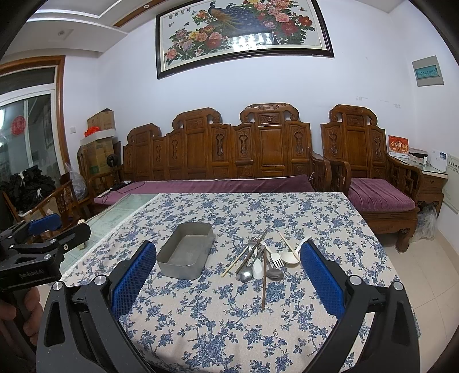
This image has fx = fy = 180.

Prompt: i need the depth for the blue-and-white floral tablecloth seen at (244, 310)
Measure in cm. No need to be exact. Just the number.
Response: 32

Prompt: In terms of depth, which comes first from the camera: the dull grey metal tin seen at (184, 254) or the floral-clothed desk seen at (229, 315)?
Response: floral-clothed desk

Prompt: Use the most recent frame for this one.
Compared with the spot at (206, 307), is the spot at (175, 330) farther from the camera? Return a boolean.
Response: false

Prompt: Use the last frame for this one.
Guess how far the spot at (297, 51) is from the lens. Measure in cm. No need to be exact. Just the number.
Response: 113

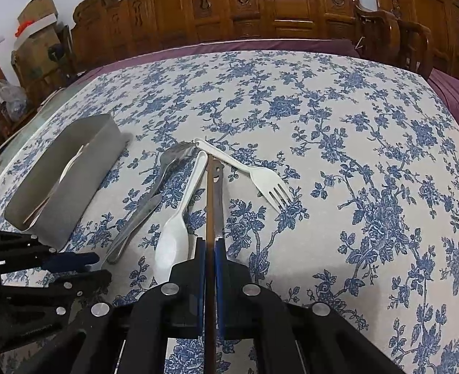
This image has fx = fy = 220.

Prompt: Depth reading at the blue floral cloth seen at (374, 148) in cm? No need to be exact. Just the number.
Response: 23

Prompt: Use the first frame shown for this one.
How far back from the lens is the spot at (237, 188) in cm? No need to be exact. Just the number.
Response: 133

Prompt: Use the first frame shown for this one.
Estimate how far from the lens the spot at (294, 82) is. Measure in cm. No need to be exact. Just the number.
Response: 126

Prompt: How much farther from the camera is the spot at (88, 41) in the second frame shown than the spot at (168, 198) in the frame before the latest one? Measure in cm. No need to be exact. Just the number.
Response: 27

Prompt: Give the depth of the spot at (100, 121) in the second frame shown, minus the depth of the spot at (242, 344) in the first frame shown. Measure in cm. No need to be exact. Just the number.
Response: 6

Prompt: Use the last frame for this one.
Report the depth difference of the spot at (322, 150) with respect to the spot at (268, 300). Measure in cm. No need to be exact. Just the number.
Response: 17

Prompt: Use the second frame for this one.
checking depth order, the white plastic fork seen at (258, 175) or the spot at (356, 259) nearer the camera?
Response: spot at (356, 259)

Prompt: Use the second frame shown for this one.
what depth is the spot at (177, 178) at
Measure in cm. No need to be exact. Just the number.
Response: 25

